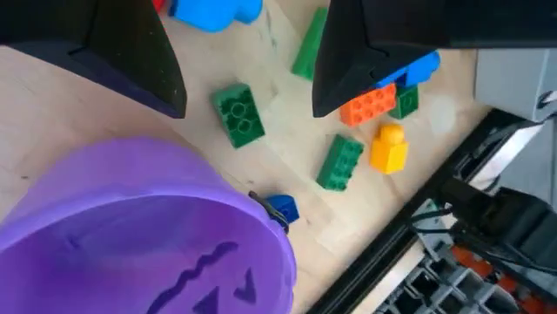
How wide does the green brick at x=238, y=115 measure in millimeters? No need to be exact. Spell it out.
thirty-two millimetres
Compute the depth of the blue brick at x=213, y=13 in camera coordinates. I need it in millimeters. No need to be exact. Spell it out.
one hundred ninety-three millimetres
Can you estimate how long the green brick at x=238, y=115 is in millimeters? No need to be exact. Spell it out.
fifty-two millimetres
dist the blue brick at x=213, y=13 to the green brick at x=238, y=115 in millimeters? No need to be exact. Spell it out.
eighty-two millimetres
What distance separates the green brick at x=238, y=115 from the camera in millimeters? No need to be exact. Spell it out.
two hundred forty-three millimetres
